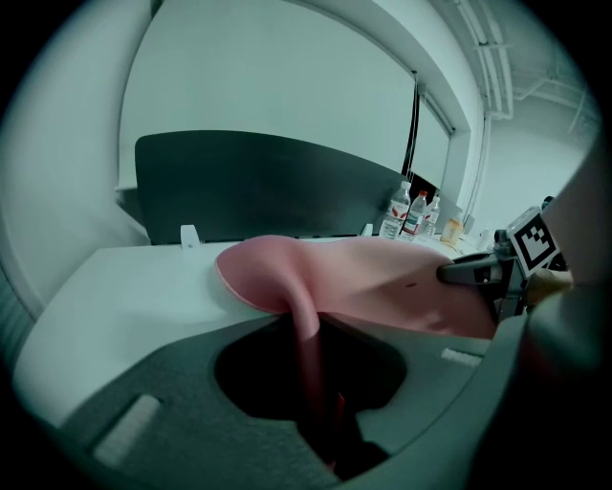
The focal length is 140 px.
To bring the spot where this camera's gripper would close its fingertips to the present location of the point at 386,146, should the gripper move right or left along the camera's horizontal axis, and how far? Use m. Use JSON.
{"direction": "right", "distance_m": 0.394}

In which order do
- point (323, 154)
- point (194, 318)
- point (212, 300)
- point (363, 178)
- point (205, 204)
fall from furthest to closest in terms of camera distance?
point (363, 178) → point (323, 154) → point (205, 204) → point (212, 300) → point (194, 318)

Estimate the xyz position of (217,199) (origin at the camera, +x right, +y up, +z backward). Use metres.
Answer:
(-0.191, 0.094, -0.277)

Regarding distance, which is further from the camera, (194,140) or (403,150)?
(403,150)

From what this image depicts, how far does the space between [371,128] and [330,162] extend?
430 mm

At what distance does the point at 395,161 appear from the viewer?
2.126ft

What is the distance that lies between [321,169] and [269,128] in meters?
0.254

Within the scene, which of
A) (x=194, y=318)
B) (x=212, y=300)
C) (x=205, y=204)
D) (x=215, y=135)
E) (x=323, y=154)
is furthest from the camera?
(x=323, y=154)

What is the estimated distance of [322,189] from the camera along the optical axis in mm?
359

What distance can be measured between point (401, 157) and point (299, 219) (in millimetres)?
741

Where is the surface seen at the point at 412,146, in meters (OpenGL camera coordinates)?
(0.686, 0.618, -0.700)

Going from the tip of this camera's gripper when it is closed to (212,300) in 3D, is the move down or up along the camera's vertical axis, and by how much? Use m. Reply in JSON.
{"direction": "down", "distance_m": 0.035}

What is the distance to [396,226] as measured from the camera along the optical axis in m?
0.451

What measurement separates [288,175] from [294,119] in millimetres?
279

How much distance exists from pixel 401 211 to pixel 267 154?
0.432 metres

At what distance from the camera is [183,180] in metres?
0.228

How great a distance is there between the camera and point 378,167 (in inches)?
15.21

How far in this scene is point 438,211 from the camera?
56.2cm

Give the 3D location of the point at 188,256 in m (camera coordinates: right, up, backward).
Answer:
(-0.256, -0.031, -0.265)

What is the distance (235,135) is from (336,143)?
1.340 feet

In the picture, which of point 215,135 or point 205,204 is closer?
point 215,135

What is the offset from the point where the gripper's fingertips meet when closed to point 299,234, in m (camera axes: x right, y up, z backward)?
(-0.025, 0.076, -0.293)

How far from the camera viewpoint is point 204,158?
0.227 metres

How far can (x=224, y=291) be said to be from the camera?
21.0 centimetres

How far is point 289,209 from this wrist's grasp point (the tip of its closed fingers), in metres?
0.284

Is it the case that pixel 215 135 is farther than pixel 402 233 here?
No

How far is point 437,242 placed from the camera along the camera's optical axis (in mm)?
680
